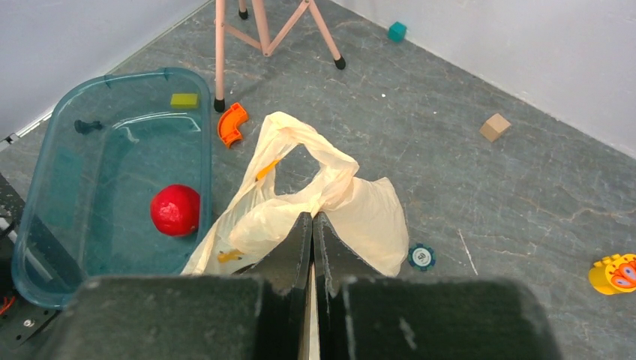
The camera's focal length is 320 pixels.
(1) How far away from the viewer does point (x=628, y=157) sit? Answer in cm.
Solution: ~53.3cm
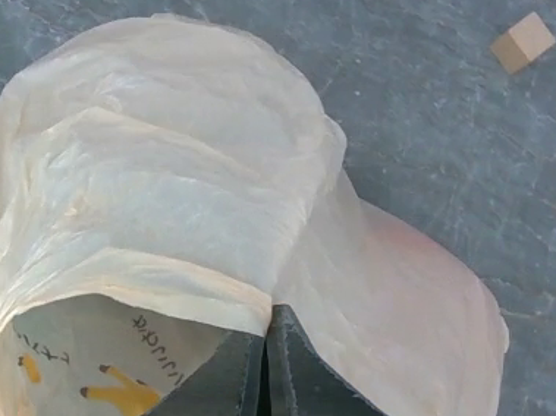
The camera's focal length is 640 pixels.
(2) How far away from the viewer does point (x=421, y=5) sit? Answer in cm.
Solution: ~51.3cm
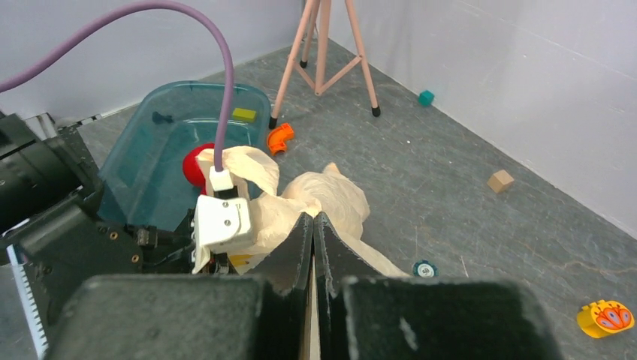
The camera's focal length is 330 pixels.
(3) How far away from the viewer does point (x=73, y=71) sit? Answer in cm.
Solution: ~69.1cm
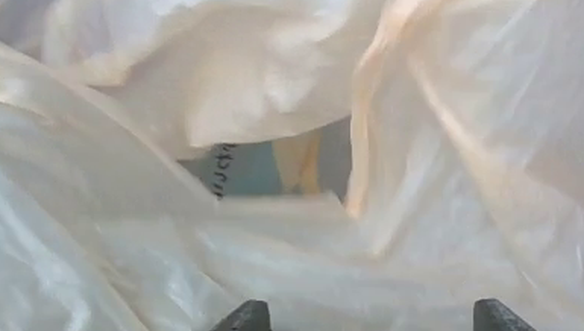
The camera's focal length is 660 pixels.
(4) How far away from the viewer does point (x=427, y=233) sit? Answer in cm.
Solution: ~16.7cm
